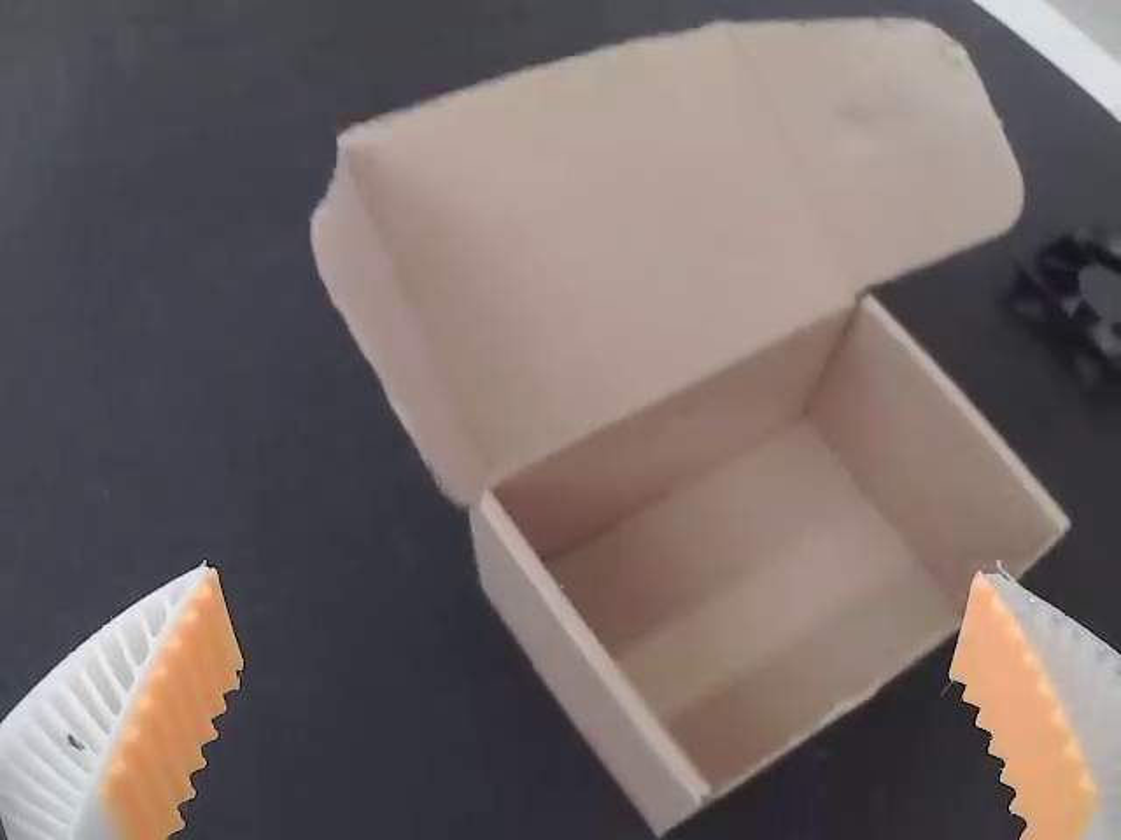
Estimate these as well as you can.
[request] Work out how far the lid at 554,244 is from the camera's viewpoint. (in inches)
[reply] Roughly 12.6 inches from the viewpoint.
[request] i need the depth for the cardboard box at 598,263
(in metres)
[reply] The camera is 0.326 metres from the cardboard box at 598,263.
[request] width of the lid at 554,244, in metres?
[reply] Around 0.124 metres, I'd say.
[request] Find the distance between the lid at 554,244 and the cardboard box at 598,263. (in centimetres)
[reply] Looks like 1.7 centimetres.
